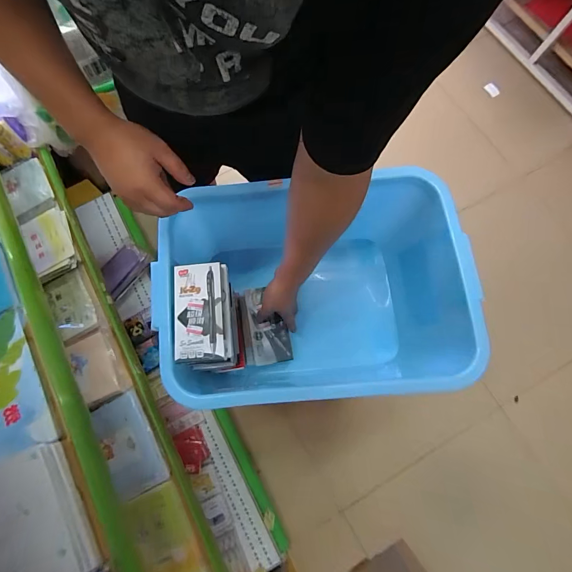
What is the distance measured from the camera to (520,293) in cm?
176.3

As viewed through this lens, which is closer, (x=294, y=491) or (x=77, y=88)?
(x=77, y=88)

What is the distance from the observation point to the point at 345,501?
109.2 centimetres

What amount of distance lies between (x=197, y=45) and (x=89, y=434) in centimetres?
47.5

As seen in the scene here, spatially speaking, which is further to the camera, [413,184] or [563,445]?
[563,445]

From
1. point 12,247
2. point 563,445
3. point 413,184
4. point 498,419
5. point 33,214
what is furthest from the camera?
point 498,419

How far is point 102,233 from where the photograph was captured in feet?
3.540

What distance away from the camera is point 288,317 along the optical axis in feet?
2.249

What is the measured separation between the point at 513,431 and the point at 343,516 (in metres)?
0.787

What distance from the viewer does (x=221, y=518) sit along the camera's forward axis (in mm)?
933

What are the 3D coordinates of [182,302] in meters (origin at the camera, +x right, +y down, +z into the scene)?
(-0.159, 0.022, 0.507)

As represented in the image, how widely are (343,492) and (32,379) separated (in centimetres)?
97.8

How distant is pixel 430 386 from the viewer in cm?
54.1

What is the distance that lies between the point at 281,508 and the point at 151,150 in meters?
1.070

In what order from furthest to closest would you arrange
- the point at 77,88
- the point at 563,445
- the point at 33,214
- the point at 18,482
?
the point at 563,445 → the point at 33,214 → the point at 18,482 → the point at 77,88

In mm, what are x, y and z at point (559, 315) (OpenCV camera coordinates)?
(1179, 119, 1636)

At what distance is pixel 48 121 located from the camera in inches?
29.43

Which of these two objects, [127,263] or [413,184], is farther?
[127,263]

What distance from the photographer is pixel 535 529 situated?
129.5 cm

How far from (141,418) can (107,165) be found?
511 mm

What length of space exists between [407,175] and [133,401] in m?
0.672

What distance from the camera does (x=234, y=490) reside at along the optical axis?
961mm

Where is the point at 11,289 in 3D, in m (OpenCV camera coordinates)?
(-0.384, 0.004, 0.447)
